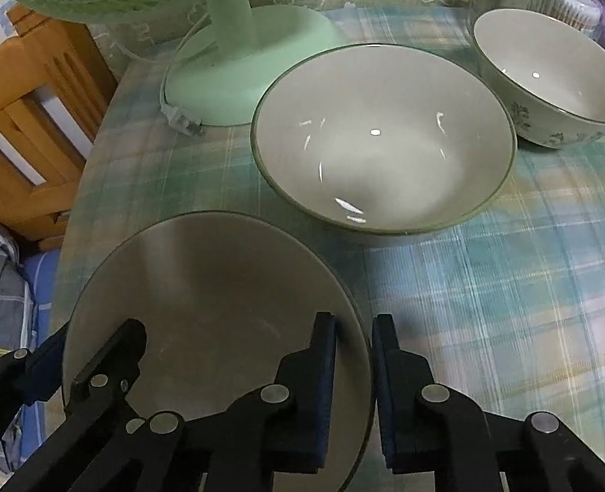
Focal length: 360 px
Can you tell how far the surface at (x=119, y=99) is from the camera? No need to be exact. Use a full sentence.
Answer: The surface at (x=119, y=99) appears at a camera distance of 31 cm.
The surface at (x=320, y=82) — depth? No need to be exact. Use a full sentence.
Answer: The distance between the camera and the surface at (x=320, y=82) comes out to 18 cm.
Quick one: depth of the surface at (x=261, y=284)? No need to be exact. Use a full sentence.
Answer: In this image, the depth of the surface at (x=261, y=284) is roughly 15 cm.
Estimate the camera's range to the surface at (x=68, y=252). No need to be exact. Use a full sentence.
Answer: Seen from the camera, the surface at (x=68, y=252) lies at a depth of 23 cm.
